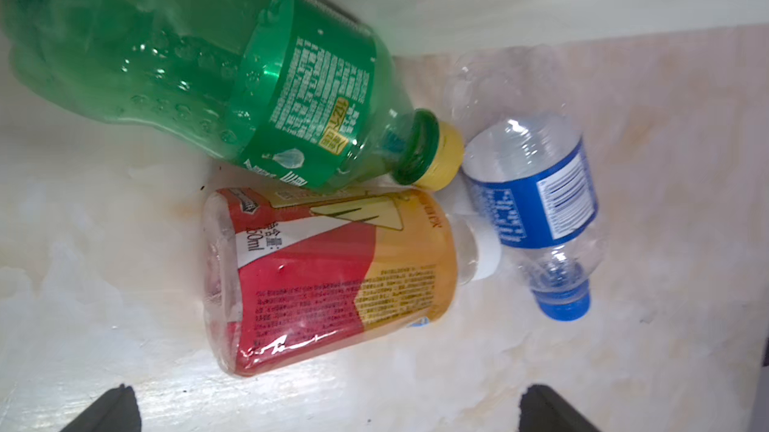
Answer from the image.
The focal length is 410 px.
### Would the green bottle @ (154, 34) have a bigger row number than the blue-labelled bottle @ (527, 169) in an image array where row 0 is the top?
no

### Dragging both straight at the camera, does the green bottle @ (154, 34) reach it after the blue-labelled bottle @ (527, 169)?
no

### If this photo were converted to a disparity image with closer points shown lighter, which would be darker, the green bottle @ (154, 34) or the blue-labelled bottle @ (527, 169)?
the blue-labelled bottle

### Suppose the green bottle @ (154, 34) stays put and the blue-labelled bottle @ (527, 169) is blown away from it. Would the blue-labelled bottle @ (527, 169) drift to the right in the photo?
yes

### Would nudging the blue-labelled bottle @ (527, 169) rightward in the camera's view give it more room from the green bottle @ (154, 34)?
yes

